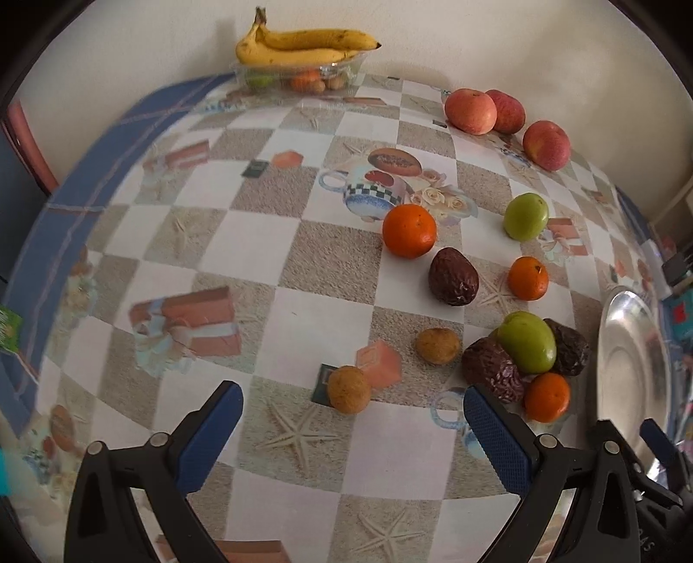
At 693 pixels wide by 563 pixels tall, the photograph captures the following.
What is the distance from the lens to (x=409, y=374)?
16.2cm

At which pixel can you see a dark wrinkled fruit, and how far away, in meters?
(453, 276), 0.158 meters

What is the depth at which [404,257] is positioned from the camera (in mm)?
194

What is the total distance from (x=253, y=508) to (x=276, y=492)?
20 mm

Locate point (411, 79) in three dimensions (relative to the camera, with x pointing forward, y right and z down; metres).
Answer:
(0.336, 0.107, -0.399)

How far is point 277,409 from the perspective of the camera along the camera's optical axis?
14.7cm

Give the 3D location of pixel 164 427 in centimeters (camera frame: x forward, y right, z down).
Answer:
(13.2, -12.5, 8.2)

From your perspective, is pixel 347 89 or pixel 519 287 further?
pixel 347 89

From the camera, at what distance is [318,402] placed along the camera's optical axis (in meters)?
0.151

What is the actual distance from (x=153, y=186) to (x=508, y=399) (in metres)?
0.376

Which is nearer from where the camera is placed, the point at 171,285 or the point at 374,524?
the point at 374,524

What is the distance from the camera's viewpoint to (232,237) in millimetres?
189

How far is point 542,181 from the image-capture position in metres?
0.256

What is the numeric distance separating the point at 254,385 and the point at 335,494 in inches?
3.30

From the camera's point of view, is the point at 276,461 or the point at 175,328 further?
the point at 175,328

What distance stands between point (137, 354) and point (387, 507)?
0.201 m

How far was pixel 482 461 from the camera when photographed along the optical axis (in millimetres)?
141

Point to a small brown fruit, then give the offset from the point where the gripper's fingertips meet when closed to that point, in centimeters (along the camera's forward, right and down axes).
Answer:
(348, 389), offset (0.4, -0.1, 0.9)

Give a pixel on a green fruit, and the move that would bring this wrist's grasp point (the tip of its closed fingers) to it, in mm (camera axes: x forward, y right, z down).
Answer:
[527, 341], offset (15, 116, -11)

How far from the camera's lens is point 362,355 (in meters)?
0.164
